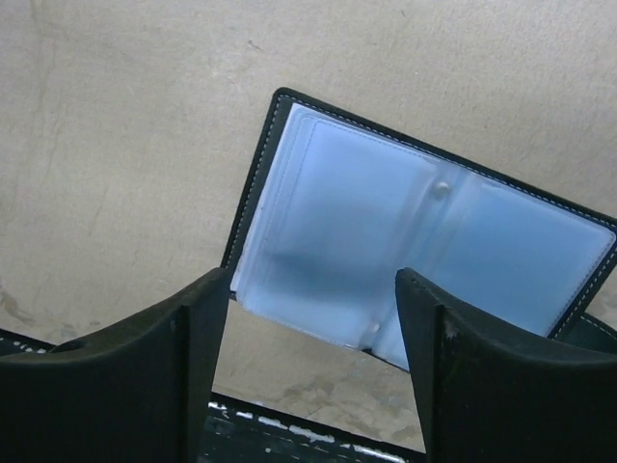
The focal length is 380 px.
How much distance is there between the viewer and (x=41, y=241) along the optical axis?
20.6 cm

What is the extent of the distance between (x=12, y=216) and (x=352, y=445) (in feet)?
0.745

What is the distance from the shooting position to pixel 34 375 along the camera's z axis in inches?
1.88

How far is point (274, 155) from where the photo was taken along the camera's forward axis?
17.0cm

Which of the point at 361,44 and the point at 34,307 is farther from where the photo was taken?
the point at 34,307

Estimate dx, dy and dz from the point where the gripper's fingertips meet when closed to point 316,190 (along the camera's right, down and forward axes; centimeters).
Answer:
(0.2, -3.6, 1.9)

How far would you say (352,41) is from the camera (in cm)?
15.2

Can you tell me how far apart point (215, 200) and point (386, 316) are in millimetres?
100

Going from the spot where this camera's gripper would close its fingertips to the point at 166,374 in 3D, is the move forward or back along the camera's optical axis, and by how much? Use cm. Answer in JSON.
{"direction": "back", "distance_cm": 6.1}

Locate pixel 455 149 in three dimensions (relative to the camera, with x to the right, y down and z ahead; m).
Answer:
(0.059, -0.036, 0.158)

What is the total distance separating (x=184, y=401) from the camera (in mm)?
100

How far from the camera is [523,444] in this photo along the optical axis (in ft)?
0.213

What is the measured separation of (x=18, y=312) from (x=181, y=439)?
19.2 centimetres

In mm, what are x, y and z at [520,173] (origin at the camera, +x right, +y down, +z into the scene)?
(86, -27, 157)

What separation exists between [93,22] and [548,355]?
0.207 metres

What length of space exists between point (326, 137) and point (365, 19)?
0.048 meters

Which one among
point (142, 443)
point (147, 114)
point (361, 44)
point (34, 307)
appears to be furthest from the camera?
point (34, 307)

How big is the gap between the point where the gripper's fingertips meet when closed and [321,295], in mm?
37

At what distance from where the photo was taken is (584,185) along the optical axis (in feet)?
0.507

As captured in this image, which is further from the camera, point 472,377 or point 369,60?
point 369,60

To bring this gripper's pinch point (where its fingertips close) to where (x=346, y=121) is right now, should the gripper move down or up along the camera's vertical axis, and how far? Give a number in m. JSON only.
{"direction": "up", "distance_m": 0.065}

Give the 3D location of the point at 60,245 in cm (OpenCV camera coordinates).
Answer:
(-14.0, 0.5, 20.5)

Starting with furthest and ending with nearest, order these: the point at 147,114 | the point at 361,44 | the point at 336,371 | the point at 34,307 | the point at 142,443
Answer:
the point at 34,307, the point at 336,371, the point at 147,114, the point at 361,44, the point at 142,443

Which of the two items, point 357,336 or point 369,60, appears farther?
point 357,336

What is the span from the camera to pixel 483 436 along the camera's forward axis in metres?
0.076

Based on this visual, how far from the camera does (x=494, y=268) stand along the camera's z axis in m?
0.166

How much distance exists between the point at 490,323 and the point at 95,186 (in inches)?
7.44
